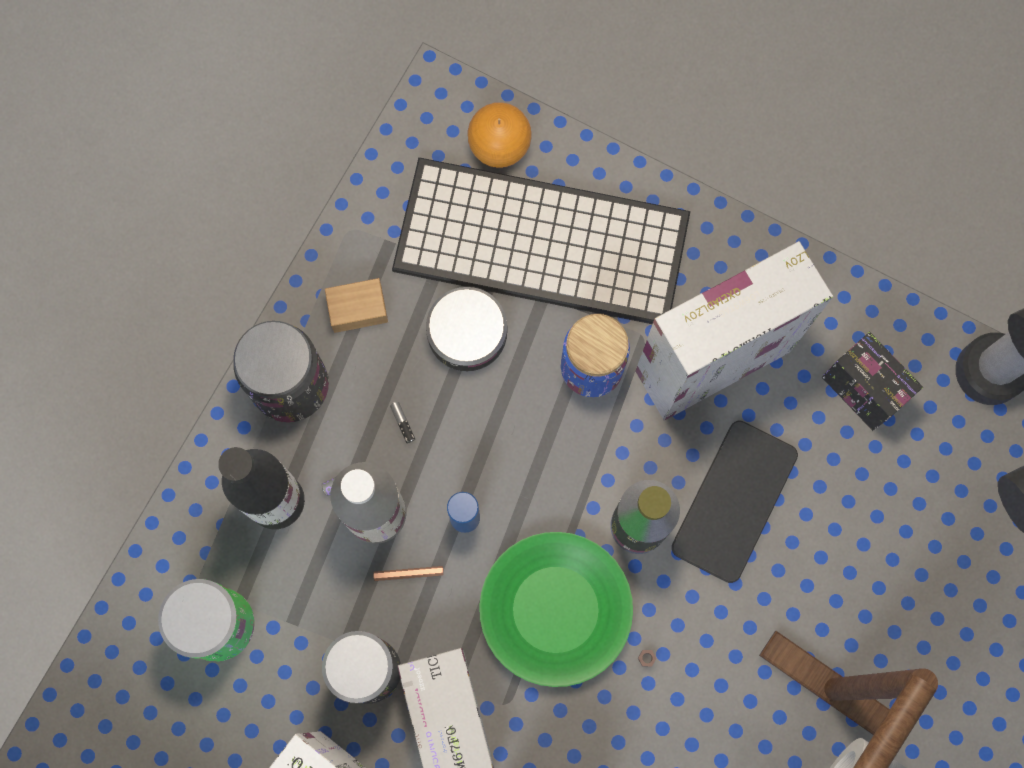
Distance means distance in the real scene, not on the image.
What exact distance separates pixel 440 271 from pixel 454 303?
0.05 meters

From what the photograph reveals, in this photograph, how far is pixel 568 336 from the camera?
1.45 m

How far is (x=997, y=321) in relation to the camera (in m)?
2.54

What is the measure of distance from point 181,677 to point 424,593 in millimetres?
259

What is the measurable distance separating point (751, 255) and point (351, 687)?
62.6cm

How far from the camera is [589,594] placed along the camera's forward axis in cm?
149.3

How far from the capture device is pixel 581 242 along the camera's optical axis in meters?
1.56

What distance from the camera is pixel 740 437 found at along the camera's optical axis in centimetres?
152.5

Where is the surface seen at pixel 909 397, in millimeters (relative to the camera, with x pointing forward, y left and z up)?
(1466, -399, -14)

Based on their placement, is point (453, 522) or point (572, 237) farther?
point (572, 237)

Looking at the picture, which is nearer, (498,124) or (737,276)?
(737,276)

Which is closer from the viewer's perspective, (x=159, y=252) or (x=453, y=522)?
(x=453, y=522)

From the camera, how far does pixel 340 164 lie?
2598 mm

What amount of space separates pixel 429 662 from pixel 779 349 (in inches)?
18.59

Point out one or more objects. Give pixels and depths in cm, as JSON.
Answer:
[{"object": "box", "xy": [871, 381], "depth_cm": 147.0}, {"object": "cylinder", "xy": [463, 512], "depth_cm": 143.4}]

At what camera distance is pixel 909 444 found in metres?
1.53

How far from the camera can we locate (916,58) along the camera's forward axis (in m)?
2.65

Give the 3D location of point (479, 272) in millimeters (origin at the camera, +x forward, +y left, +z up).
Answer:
(1554, 35, 119)
